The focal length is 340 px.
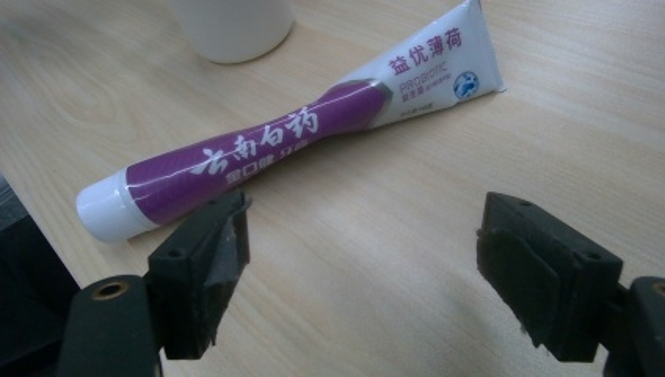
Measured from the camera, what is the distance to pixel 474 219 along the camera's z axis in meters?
0.136

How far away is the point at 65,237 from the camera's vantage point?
6.37 inches

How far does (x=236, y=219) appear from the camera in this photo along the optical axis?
8.7 cm

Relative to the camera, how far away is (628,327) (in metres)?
0.056

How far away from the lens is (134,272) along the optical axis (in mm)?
146

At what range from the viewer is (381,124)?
0.521ft

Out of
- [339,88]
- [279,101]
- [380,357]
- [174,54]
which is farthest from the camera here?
[174,54]

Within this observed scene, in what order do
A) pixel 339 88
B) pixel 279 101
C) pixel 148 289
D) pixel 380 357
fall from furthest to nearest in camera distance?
pixel 279 101
pixel 339 88
pixel 380 357
pixel 148 289

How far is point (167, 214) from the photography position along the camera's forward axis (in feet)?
0.461

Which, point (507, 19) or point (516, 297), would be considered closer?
point (516, 297)

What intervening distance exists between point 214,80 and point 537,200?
0.185m

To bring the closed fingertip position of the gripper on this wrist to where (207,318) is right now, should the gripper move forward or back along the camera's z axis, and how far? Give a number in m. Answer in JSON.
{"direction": "back", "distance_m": 0.041}

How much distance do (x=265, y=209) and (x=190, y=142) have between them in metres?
0.065

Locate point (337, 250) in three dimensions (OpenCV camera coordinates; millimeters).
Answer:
(2, 25, 138)

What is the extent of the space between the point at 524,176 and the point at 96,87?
26.0cm

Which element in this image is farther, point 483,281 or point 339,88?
point 339,88

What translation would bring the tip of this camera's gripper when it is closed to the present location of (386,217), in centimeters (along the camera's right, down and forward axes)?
(1.4, 0.6, 3.0)

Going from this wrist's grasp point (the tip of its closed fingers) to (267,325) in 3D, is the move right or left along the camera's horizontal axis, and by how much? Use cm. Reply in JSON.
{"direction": "left", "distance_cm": 3.3}

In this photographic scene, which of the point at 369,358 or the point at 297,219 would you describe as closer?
the point at 369,358

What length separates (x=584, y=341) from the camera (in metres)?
0.063

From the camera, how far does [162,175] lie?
13.6cm

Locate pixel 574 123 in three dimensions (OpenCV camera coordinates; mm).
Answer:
(109, -29, 152)

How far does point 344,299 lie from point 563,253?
0.081m

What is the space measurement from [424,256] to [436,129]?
65 mm

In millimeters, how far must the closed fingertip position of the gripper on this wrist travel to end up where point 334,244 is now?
32

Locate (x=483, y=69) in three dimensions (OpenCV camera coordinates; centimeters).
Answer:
(7.0, -5.4, 15.6)

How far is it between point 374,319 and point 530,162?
9.4 cm
